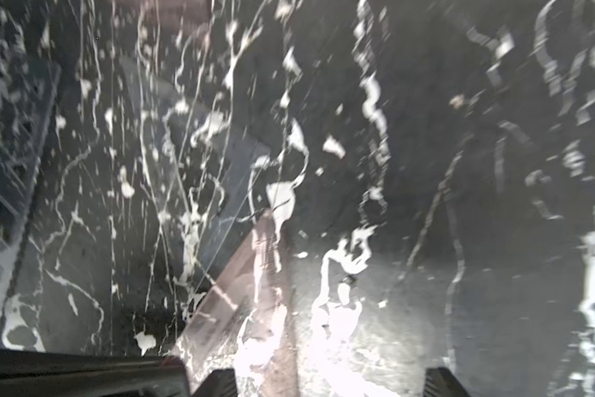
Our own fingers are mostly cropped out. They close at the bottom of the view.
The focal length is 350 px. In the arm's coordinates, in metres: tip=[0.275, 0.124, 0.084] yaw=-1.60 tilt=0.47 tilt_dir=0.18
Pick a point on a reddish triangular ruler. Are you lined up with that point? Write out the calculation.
Reddish triangular ruler: at (261, 303)
Going straight down, the gripper lands at: (358, 297)
Error right in the image ≈ -0.049 m
Error up in the image ≈ -0.004 m
Image right, in the arm's axes = (cos(yaw), sin(yaw)) = (cos(-1.60), sin(-1.60)) = (-0.029, -1.000)
Image up, in the arm's axes = (-sin(yaw), cos(yaw)) = (1.000, -0.029)
Move = error right × image right + error up × image up = -0.049 × (-0.029, -1.000) + (-0.004) × (1.000, -0.029) = (-0.003, 0.049) m
New position = tip + move = (0.275, 0.124) + (-0.003, 0.049) = (0.272, 0.173) m
Distance to move = √((-0.003)² + 0.049²) = 0.049 m
Lined up (within 0.02 m)? 0.049 ≥ 0.02, so no
